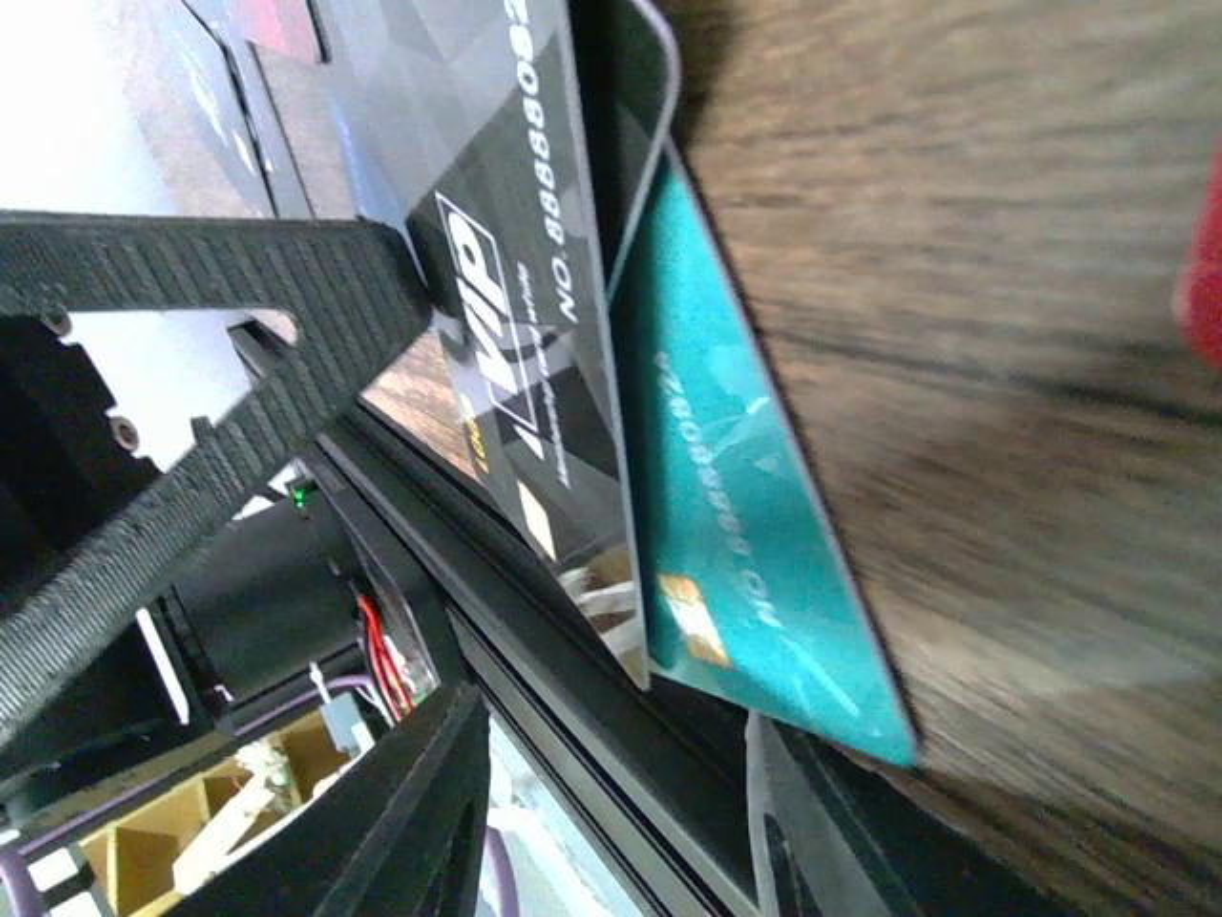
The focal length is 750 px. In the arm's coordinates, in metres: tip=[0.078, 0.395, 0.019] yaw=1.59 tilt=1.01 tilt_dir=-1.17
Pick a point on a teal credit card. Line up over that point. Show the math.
Teal credit card: at (757, 619)
Spot straight below the gripper: (655, 704)
Offset right in the picture ≈ 0.011 m
Offset up in the picture ≈ 0.031 m
Picture right, in the arm's axes = (cos(yaw), sin(yaw)) = (cos(1.59), sin(1.59)) = (-0.019, 1.000)
Picture up, in the arm's axes = (-sin(yaw), cos(yaw)) = (-1.000, -0.019)
Move = offset right × picture right + offset up × picture up = 0.011 × (-0.019, 1.000) + 0.031 × (-1.000, -0.019) = (-0.031, 0.010) m
Target = tip + move = (0.078, 0.395) + (-0.031, 0.010) = (0.047, 0.405) m
Distance to move = √((-0.031)² + 0.010²) = 0.033 m
Lined up already (within 0.02 m)? 0.033 ≥ 0.02, so no
